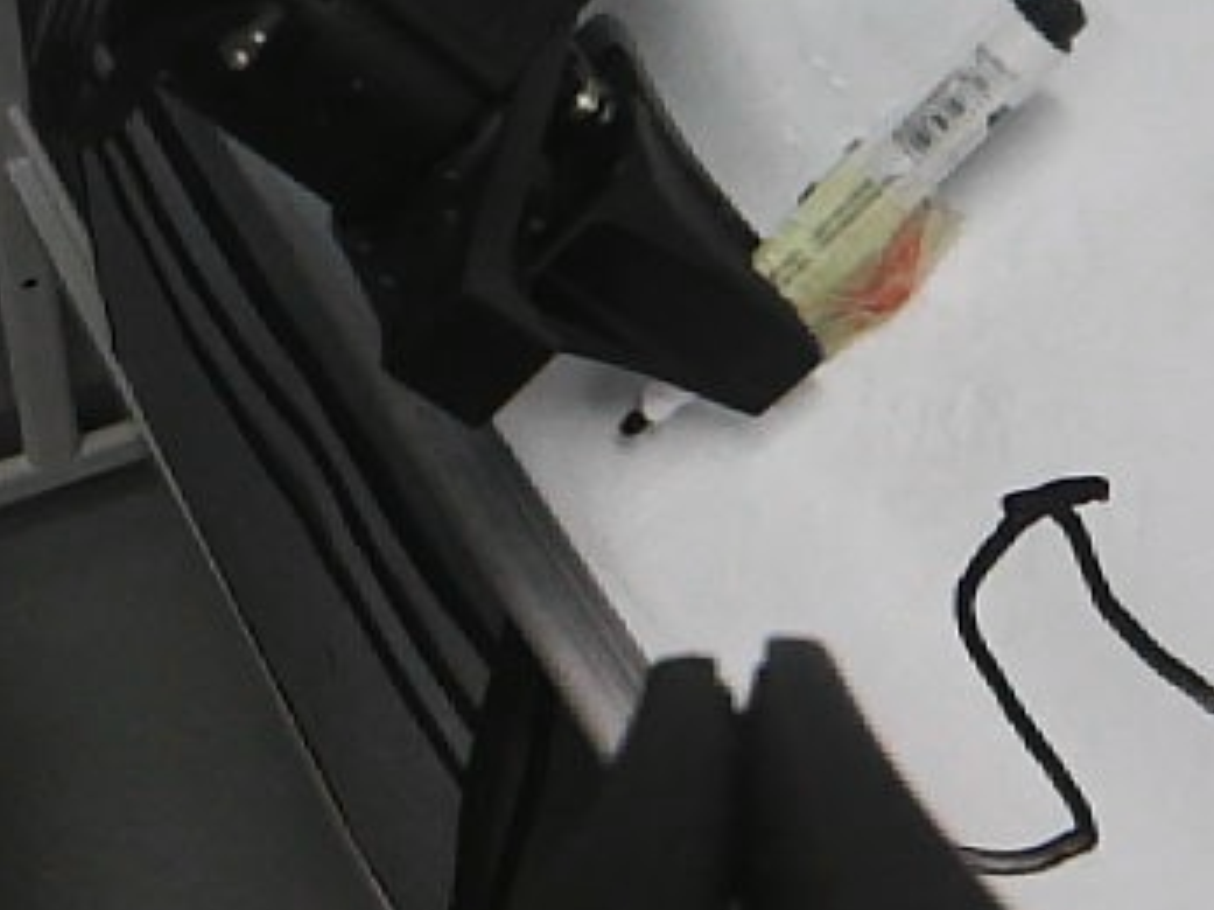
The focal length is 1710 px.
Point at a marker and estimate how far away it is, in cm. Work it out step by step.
Position in the image: (855, 246)
Endpoints: (797, 306), (1084, 19)
Size in pixels = sqrt((1084 - 797)^2 + (306 - 19)^2) = 406 px
Actual size: about 8.0 cm
Distance = focal length * actual size / size in pixels = 1710 * 8.0 / 406 = 33.7 cm
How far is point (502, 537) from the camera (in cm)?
38.3
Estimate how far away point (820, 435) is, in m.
0.355
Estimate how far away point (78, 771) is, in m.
1.205
